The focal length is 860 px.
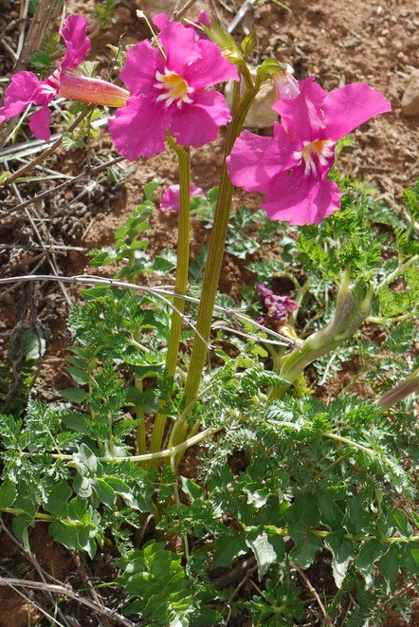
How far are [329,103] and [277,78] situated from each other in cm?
11

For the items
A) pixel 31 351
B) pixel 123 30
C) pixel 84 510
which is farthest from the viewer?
pixel 123 30

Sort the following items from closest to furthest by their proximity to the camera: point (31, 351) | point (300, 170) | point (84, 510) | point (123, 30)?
point (300, 170) < point (84, 510) < point (31, 351) < point (123, 30)

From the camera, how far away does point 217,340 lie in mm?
2430

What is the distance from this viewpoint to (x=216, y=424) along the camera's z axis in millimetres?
2094

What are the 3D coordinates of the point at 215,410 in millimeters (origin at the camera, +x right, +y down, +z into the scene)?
(15, 238, 2109)

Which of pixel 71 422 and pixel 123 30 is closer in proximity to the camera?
pixel 71 422

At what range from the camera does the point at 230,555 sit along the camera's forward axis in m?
2.07

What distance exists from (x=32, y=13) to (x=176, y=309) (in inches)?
58.2

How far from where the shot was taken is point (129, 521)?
2.04 meters

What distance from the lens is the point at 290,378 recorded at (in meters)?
2.15

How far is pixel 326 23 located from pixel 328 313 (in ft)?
4.17

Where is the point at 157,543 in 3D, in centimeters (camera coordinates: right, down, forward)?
(-13, 57, 211)

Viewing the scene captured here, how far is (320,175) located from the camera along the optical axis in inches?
64.5

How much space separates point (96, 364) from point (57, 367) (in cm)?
33

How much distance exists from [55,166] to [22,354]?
72 cm

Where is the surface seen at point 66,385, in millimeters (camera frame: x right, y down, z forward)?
(-423, 214, 2526)

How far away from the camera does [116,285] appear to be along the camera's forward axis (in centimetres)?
205

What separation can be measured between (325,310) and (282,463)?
0.64 metres

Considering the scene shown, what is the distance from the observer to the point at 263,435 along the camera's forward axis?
6.63ft

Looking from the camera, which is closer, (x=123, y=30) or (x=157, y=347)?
(x=157, y=347)

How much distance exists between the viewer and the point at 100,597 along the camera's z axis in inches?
88.2

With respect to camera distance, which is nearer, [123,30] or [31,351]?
[31,351]
